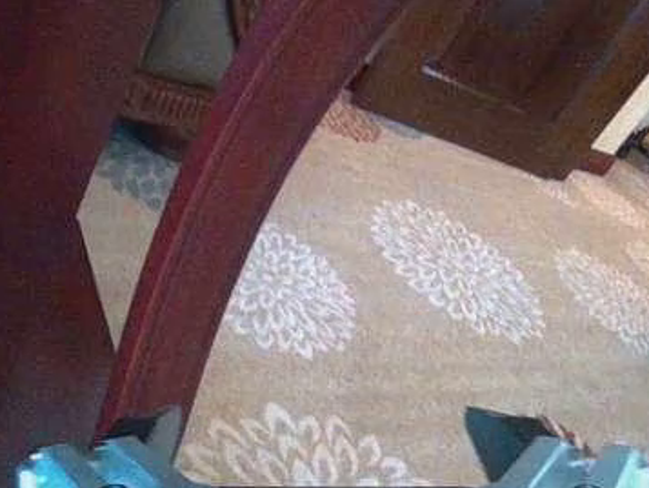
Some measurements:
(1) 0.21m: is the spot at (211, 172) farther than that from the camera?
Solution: Yep.
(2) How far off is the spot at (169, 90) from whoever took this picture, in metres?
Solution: Roughly 1.111m.
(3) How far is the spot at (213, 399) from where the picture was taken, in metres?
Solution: Roughly 0.855m.
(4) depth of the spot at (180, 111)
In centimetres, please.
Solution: Roughly 114.4cm.
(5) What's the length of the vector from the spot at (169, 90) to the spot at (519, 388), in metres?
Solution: Roughly 0.755m.
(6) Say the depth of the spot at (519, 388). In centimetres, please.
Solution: Roughly 121.0cm.
